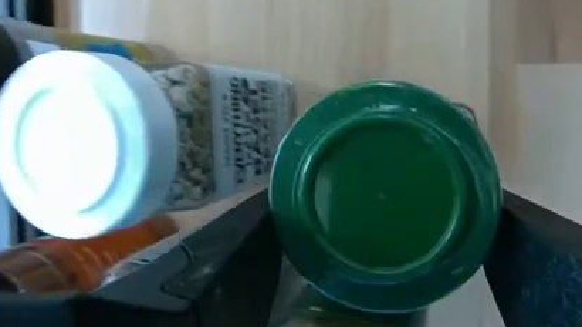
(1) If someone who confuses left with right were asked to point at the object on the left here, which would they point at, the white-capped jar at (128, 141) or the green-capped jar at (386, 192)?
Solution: the green-capped jar
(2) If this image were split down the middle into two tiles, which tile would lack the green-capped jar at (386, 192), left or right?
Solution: left
